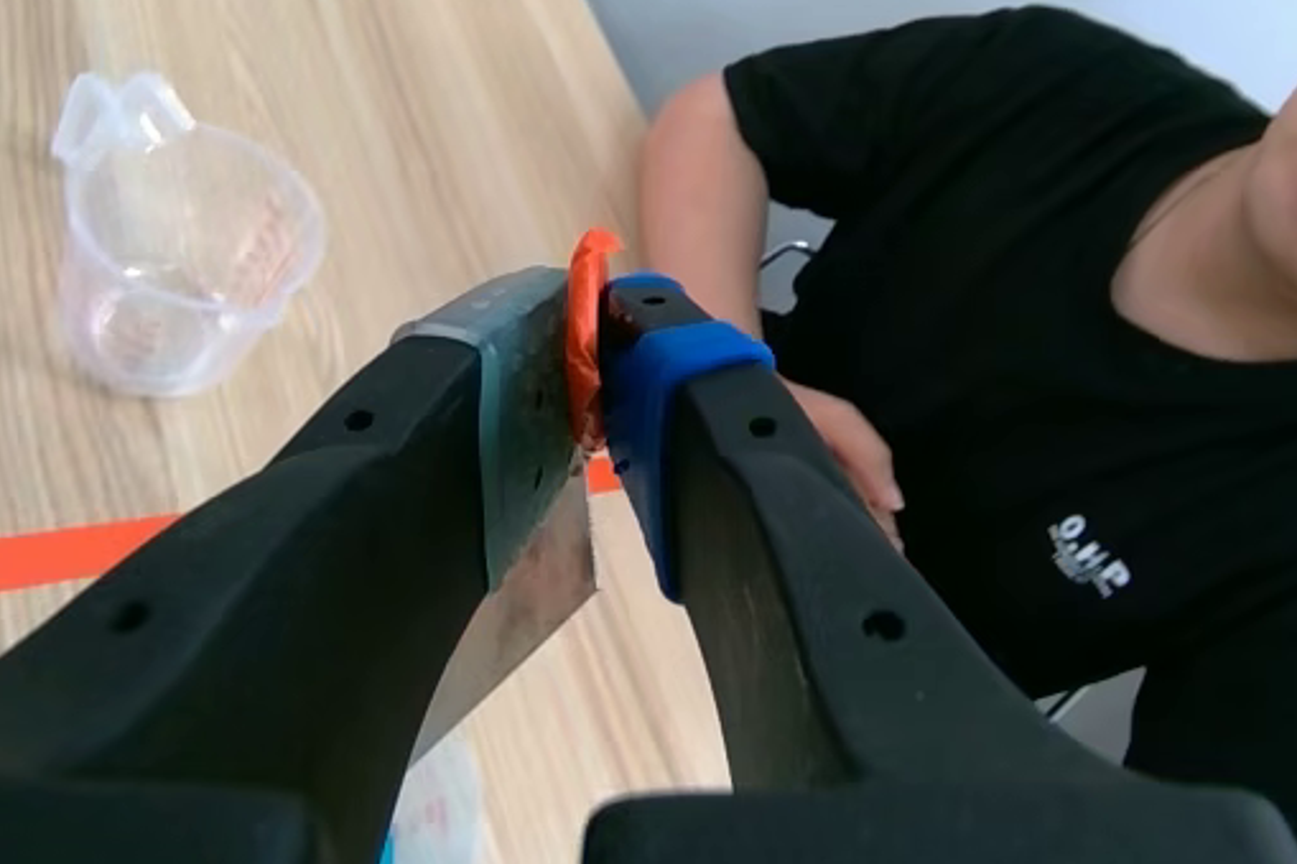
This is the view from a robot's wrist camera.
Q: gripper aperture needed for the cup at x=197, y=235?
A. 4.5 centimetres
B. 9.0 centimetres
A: B.
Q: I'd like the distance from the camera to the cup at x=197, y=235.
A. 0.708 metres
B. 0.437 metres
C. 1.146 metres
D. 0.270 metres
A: B.
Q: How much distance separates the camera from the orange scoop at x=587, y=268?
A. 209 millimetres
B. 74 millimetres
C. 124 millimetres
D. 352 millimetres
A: C.
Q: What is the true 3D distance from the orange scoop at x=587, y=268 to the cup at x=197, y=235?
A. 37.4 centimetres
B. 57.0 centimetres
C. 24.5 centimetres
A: A.
